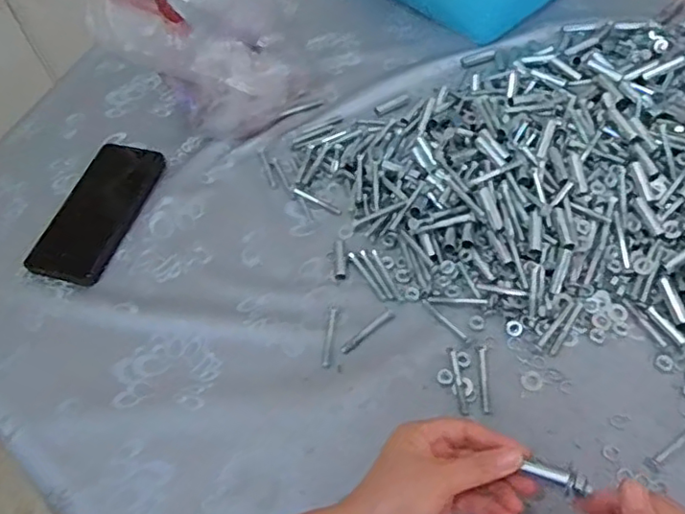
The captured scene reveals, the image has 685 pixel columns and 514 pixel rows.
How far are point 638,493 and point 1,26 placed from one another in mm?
1368

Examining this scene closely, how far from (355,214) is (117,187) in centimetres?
24.9

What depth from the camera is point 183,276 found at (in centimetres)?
56.3

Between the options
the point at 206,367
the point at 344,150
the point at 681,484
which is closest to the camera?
the point at 681,484

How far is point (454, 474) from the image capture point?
38.7cm

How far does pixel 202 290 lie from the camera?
0.55 metres

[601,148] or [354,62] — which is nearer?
[601,148]

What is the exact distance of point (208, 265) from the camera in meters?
0.57

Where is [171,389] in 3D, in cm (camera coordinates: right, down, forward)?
(-14.1, 11.0, 49.8)

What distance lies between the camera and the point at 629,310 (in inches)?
19.86

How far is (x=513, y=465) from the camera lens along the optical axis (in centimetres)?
38.8

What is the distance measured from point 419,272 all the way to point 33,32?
114.8cm

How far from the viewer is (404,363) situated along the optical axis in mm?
501

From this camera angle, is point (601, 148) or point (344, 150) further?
point (344, 150)

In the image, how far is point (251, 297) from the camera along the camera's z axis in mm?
544

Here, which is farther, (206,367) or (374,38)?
(374,38)

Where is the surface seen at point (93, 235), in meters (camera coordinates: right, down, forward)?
(-0.244, -0.021, 0.592)

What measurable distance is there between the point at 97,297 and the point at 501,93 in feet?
1.49

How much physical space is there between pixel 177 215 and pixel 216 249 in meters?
0.06

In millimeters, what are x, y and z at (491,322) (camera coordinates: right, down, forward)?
(126, 56, 510)

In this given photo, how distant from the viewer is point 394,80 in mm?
701

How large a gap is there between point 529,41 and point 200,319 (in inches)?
19.51

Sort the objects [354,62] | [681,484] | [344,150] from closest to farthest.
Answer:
[681,484] < [344,150] < [354,62]
